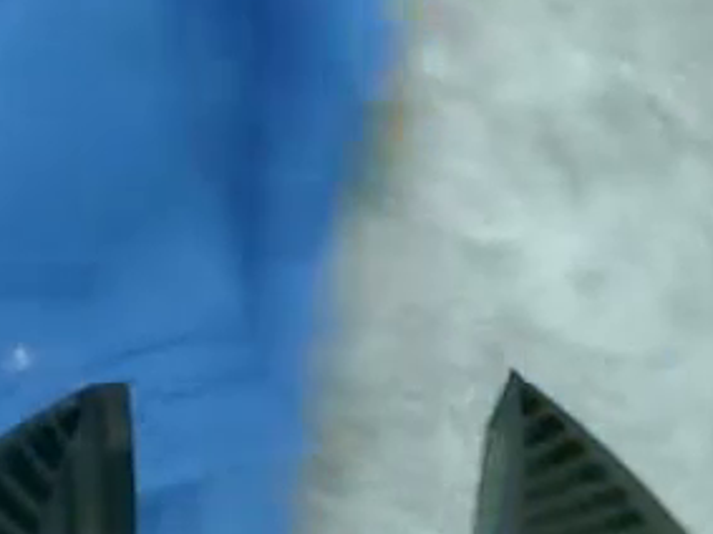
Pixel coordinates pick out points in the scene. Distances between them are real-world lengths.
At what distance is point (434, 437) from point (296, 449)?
0.067ft

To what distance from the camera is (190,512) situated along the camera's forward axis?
6.19 inches

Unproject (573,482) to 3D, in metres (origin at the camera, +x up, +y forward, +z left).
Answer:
(-0.021, 0.116, -0.021)

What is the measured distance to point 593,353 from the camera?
0.169 meters

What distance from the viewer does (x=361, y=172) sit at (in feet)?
0.540

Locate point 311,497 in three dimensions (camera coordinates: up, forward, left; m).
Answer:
(-0.035, 0.173, 0.007)

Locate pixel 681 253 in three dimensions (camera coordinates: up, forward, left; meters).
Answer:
(0.002, 0.167, -0.045)

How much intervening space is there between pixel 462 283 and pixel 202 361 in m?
0.040

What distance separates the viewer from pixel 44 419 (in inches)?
4.71

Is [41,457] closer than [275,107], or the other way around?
[41,457]

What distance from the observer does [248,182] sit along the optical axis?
0.153 m

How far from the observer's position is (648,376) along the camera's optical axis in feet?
0.556

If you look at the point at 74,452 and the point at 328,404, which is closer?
the point at 74,452

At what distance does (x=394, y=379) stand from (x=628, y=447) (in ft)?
0.112

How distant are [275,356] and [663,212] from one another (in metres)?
0.057

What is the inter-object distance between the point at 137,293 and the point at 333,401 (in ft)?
0.121

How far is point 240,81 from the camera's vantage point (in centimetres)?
15.0

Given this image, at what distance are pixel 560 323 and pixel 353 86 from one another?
1.78 inches

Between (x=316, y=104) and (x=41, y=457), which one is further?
(x=316, y=104)

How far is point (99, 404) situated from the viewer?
0.124 metres

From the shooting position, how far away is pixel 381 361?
16.9 centimetres
